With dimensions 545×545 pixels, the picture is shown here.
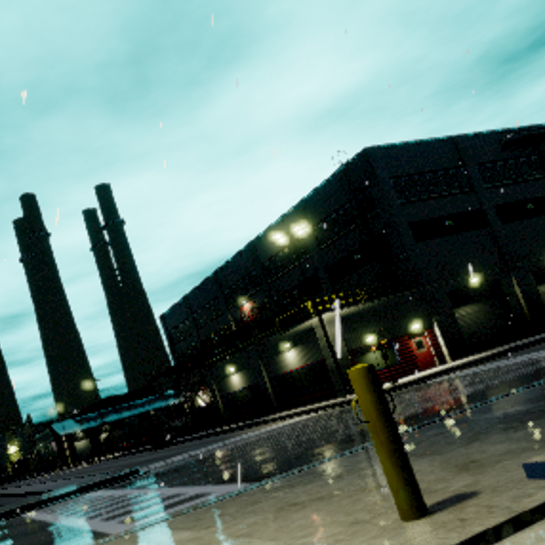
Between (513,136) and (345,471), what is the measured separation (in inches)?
1821

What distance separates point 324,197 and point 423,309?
11.6 meters

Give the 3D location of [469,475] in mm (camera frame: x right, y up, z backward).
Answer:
(1687, -1851, -5830)

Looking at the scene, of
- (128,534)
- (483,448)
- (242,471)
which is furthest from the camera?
(242,471)

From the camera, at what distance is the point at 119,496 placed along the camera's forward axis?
54.6 feet

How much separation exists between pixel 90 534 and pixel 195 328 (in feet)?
190

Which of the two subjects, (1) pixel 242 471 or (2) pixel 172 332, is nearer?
(1) pixel 242 471

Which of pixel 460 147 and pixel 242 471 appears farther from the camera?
pixel 460 147

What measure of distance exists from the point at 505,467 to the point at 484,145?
4663 centimetres

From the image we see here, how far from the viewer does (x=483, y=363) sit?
3356cm

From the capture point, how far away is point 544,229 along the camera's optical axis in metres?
49.3

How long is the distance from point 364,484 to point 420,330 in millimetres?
34582

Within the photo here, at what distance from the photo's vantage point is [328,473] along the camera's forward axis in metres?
8.23

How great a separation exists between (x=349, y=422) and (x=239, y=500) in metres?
12.3

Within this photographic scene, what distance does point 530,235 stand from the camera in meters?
48.4

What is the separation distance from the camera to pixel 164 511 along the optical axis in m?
10.8

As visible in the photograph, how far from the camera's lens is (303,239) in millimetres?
50512

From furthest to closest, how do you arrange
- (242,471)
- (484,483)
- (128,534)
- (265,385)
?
(265,385) > (242,471) > (128,534) > (484,483)

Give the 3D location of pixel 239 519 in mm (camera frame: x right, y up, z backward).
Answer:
(-400, -2749, -6617)

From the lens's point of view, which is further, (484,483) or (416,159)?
(416,159)

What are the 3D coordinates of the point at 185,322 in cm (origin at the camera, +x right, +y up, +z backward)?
(-1056, -615, -7069)

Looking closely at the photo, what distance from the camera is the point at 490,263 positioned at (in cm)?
4546

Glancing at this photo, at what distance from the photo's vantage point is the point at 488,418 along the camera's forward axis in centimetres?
941
